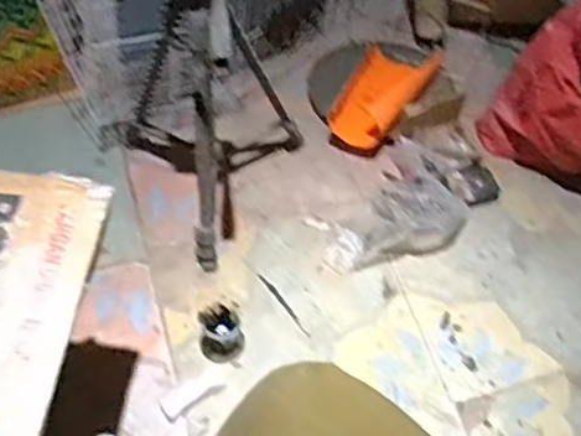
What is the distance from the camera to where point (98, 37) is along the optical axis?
1228 mm

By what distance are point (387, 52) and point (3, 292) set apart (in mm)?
1059

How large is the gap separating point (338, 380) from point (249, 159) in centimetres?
86.9

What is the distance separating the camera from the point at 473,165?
1.324 metres

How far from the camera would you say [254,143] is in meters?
1.381

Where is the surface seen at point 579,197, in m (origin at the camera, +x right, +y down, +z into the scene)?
(0.534, -0.038, 1.357)

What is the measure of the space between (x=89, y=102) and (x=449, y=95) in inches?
26.53

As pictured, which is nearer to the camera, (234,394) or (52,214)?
(52,214)

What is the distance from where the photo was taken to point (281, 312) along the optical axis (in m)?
1.193

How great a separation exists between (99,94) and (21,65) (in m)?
0.144

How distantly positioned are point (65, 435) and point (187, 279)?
312mm

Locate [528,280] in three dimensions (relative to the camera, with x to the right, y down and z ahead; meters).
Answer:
(0.404, 0.106, 1.245)

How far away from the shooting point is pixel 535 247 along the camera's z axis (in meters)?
1.289

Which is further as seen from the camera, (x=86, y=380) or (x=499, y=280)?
(x=499, y=280)

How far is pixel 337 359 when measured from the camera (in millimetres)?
1131

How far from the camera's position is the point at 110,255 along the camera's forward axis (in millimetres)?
1251

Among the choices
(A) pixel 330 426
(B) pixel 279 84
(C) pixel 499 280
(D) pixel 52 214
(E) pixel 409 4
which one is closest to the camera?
(A) pixel 330 426

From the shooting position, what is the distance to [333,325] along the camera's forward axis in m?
1.187

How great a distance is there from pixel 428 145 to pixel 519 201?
0.644 feet

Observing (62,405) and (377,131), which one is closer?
(62,405)

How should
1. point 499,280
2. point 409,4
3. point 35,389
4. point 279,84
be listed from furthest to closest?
point 409,4 > point 279,84 > point 499,280 > point 35,389

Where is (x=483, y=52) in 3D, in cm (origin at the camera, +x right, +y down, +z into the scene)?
(39.1, -33.5, 148.4)

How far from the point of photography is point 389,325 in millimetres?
1181
